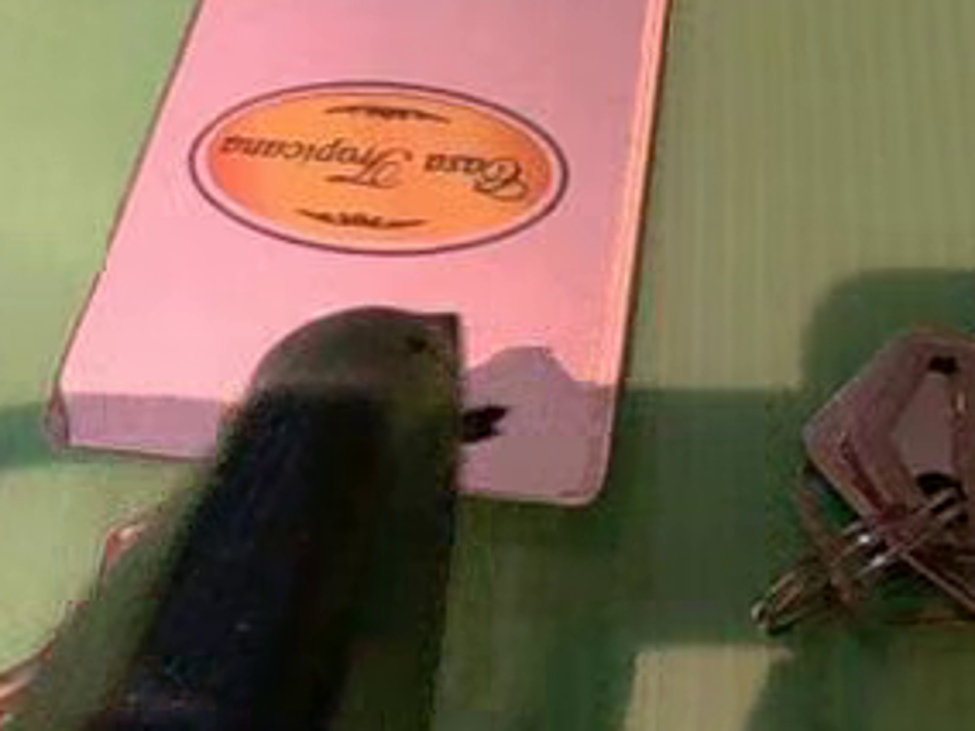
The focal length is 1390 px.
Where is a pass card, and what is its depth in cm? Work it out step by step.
Position in the image: (396, 149)
Endpoints: (156, 122), (647, 183)
Size in the image = √((647 − 156)² + (183 − 122)²) = 495 px
Physical size ≈ 5.6 cm
Depth = focal length × physical size ÷ size in the image = 1390 × 5.6 ÷ 495 = 15.7 cm
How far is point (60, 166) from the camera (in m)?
0.15
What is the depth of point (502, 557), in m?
0.13
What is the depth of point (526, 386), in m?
0.14
